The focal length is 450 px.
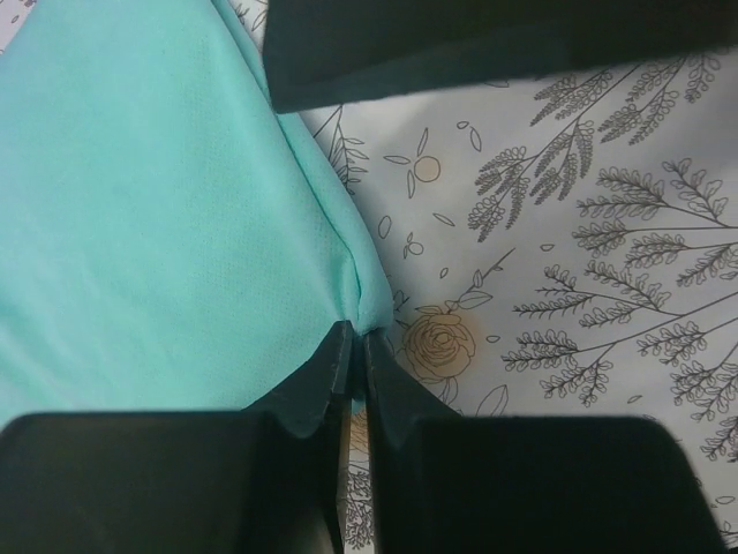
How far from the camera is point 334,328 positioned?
0.451 ft

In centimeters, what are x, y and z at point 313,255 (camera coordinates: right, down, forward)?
(-1.6, -0.9, 15.2)

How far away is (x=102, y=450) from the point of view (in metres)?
0.031

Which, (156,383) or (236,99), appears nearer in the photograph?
(236,99)

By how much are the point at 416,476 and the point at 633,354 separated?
5.60 inches

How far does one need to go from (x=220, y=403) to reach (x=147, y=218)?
77 mm

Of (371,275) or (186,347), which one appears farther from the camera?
(186,347)

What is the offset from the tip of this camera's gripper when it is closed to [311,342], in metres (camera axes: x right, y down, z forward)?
(-0.015, 0.003, 0.007)

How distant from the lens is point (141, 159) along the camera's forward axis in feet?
0.560

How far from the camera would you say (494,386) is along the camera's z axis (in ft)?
0.549

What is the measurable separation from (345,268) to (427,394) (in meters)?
0.071

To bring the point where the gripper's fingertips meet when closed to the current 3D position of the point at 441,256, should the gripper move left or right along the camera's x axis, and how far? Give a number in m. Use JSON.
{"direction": "right", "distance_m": 0.031}

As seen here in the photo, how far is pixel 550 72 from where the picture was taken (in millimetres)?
140

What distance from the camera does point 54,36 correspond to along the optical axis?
173 mm

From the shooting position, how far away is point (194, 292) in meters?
0.173

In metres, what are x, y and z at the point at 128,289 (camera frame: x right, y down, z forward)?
(-0.095, 0.003, 0.184)

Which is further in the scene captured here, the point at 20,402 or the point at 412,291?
the point at 20,402

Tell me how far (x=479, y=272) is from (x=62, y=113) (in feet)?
0.574

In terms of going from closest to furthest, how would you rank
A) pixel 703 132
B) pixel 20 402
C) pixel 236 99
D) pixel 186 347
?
pixel 703 132 → pixel 236 99 → pixel 186 347 → pixel 20 402

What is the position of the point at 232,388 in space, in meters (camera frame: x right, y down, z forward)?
(-0.048, 0.041, 0.171)

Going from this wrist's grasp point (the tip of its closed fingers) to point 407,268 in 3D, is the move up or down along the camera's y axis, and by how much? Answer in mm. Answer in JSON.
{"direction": "up", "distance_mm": 23}

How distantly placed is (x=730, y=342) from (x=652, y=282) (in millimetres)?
30

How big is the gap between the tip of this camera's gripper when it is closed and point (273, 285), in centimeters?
3.5

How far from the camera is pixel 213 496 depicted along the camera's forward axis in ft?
0.097

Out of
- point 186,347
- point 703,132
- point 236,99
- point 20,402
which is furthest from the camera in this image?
point 20,402

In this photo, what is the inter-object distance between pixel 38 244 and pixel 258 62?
128 millimetres

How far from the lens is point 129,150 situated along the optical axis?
17.2 centimetres
